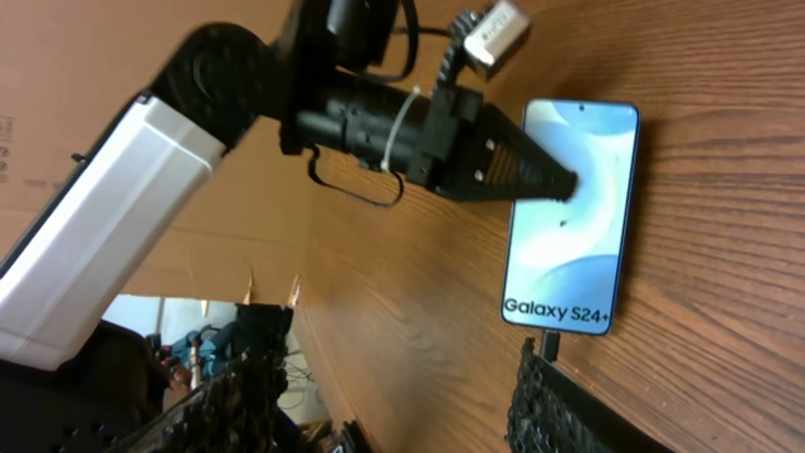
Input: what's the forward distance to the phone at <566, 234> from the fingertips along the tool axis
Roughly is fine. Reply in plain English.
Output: The gripper's remaining advance to be level with the phone at <566, 234> is 179 millimeters.
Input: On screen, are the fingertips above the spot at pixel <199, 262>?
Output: No.
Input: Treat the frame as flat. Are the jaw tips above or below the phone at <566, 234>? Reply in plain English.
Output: The jaw tips appear below the phone at <566, 234> in the frame.
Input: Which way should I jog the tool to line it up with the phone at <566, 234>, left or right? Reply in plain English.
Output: With respect to the fingers, the phone at <566, 234> is located on the right.
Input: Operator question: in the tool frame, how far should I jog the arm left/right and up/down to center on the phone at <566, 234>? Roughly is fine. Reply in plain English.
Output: To center the phone at <566, 234> on the tool axis, the gripper moves 113 millimeters right and 50 millimeters down.
